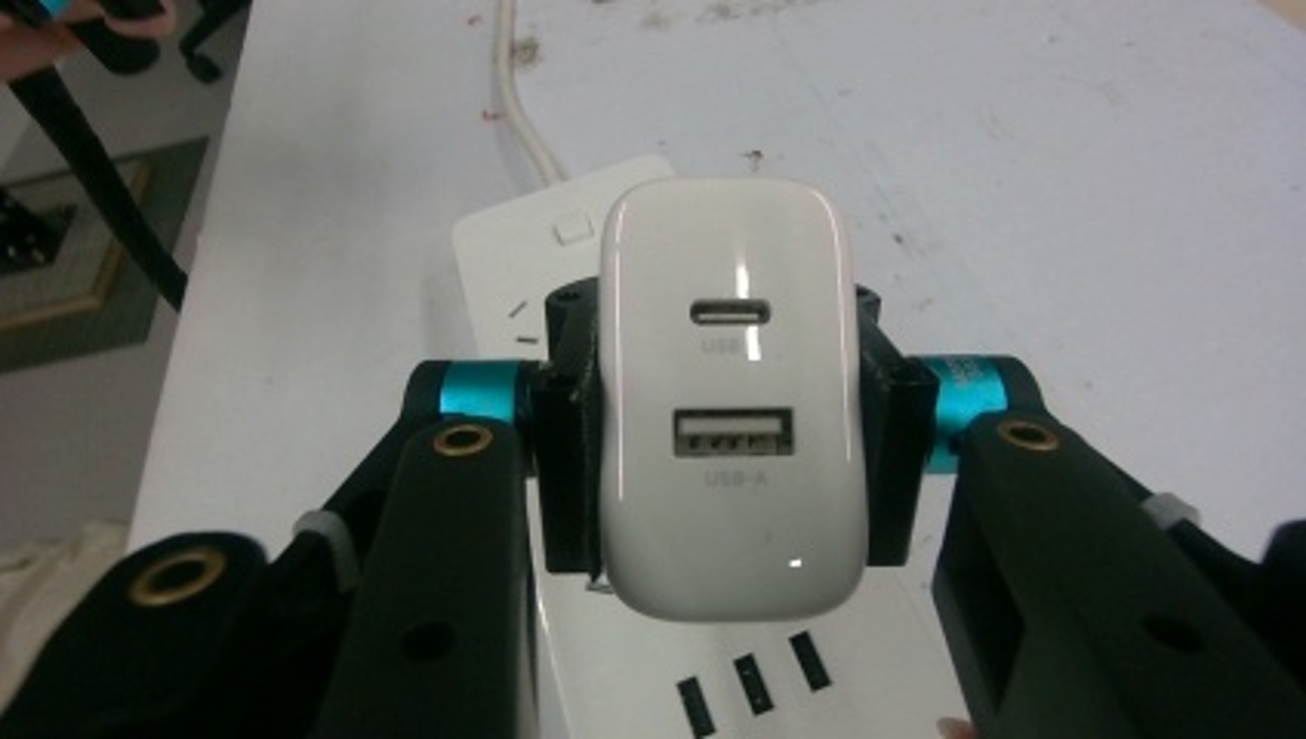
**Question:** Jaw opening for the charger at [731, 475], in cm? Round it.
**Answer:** 3 cm wide.

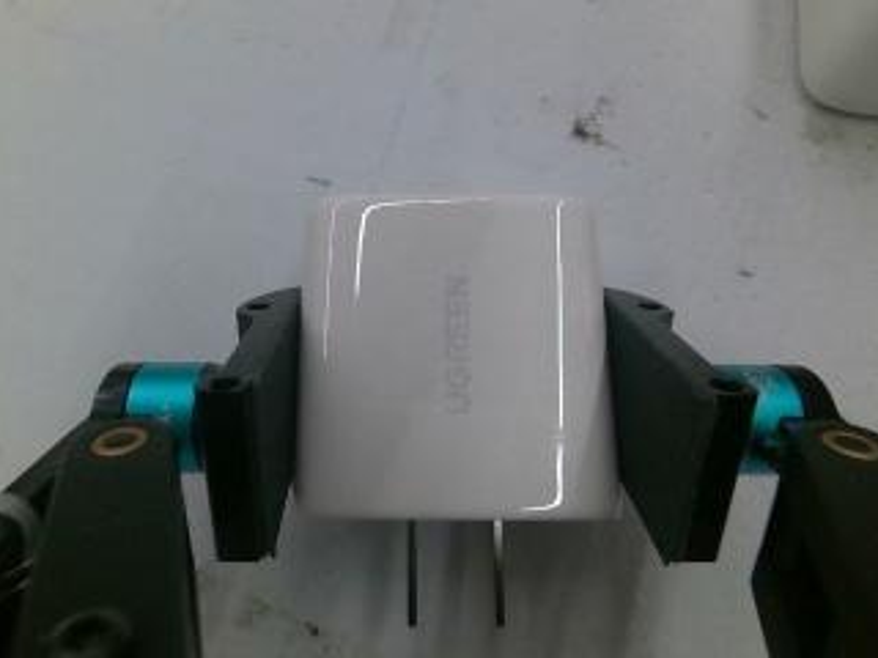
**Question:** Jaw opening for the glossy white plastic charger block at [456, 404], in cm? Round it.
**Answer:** 4 cm wide.

